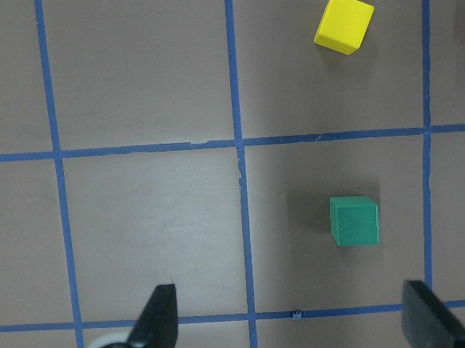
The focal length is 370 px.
How far apart are the fingertips and the yellow block at (347, 16)?
The gap is 34.4 cm.
Estimate how far the green block at (354, 214) sits to the left or right of the gripper tips.
9.9 cm right, roughly.
